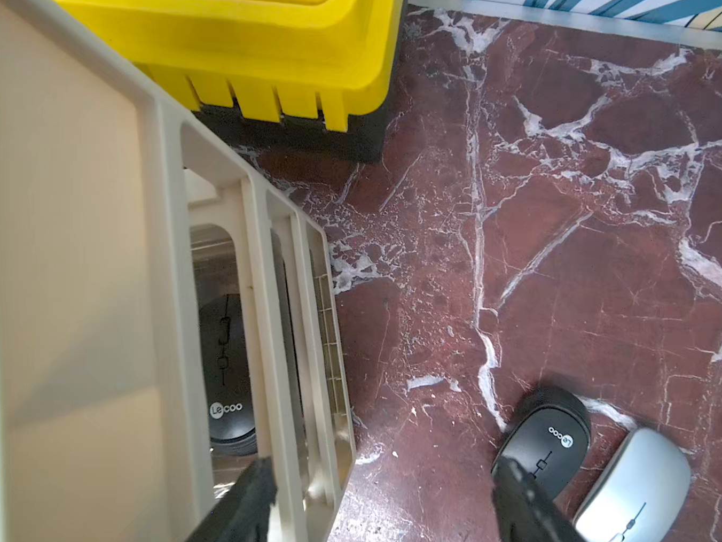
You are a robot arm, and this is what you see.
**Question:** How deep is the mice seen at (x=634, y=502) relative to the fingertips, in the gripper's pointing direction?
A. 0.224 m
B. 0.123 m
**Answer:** B

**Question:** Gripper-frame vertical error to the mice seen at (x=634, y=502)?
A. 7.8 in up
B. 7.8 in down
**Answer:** B

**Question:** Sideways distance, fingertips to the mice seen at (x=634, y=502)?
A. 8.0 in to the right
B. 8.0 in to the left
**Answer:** A

